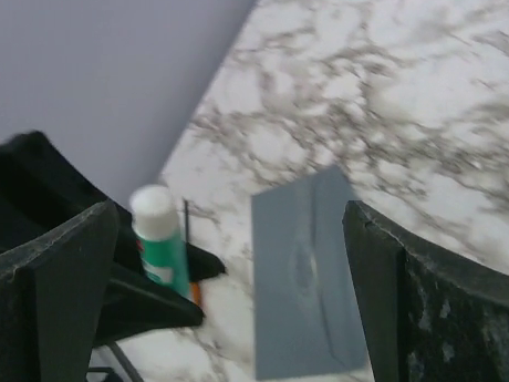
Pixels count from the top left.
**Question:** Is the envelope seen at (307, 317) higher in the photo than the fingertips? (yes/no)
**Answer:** no

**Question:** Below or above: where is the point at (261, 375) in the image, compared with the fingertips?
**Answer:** below

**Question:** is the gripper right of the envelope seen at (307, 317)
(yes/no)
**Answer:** no

